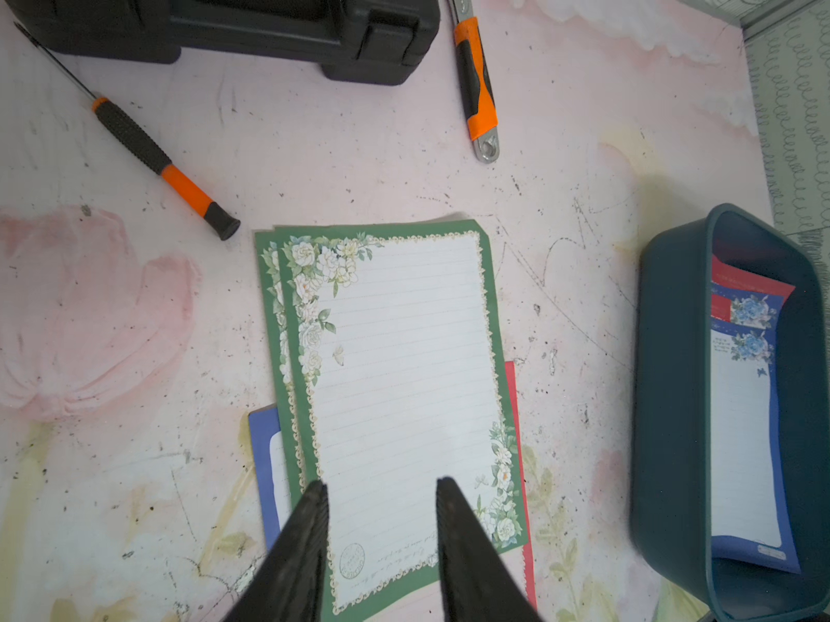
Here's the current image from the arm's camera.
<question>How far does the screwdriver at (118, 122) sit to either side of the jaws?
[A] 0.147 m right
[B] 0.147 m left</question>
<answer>B</answer>
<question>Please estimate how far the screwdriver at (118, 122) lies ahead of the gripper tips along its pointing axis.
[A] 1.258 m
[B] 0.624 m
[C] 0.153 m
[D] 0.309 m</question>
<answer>C</answer>
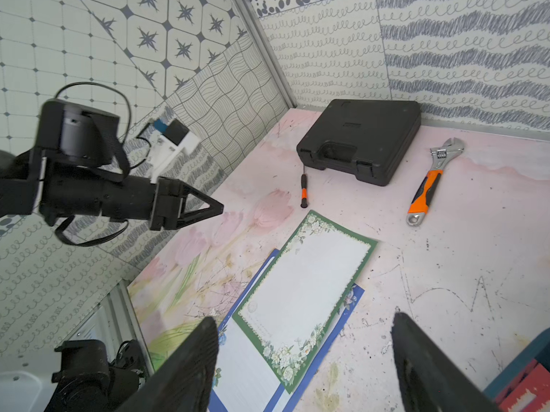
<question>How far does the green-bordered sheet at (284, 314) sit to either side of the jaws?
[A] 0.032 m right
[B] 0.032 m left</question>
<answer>B</answer>
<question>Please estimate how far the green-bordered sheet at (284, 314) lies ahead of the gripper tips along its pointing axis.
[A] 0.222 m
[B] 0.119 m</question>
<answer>A</answer>
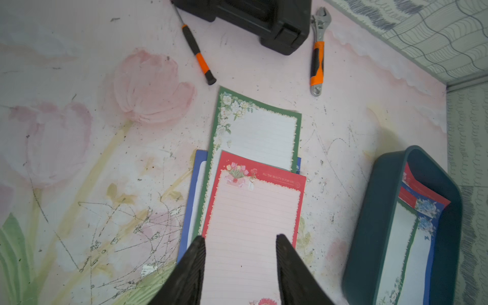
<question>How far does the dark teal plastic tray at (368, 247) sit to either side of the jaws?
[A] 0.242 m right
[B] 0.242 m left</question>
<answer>A</answer>
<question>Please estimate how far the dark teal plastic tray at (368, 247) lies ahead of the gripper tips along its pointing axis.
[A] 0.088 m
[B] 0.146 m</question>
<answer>B</answer>
